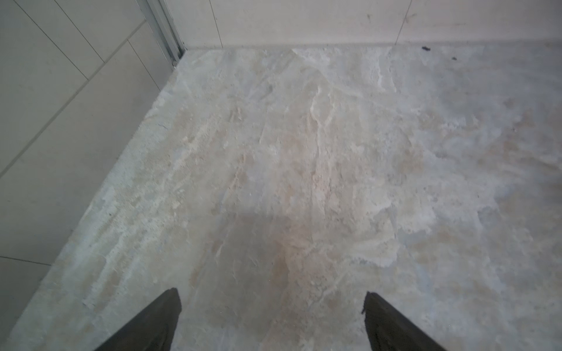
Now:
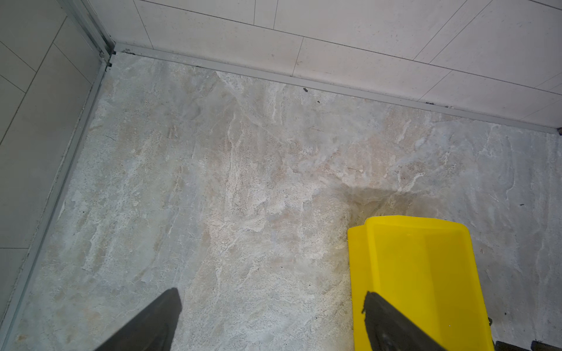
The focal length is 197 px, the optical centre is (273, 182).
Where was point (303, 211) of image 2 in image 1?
[483, 229]
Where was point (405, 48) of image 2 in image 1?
out of view
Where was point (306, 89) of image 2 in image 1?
[426, 48]
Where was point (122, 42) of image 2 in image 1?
[193, 48]
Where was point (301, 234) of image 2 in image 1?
[497, 282]
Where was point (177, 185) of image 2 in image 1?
[237, 178]
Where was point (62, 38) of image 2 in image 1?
[139, 37]
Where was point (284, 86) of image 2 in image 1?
[389, 49]
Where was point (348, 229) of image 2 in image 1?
out of view
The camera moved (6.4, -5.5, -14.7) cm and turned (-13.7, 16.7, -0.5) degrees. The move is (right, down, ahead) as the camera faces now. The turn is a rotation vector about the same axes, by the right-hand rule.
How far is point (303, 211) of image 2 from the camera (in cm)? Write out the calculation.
Same point in image 1: (483, 229)
Lens distortion: small
With the camera's turn undone = (483, 229) rotated by (13.7, -16.7, 0.5) degrees = (384, 177)
Disparity in x = 384 − 303 = 81 px
Pixels from centre = 384 − 273 = 111 px
Depth = (focal length × move right − pixels from centre × move ahead) / disparity = (197 × 6.4 − 111 × (-14.7)) / 81 = (1260.8 − (-1631.7)) / 81 = 2892.5 / 81 = 35.7 cm
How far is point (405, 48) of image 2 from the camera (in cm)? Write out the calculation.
Same point in image 1: out of view, so can't triangulate
Depth by eye ≈ 37.4 cm
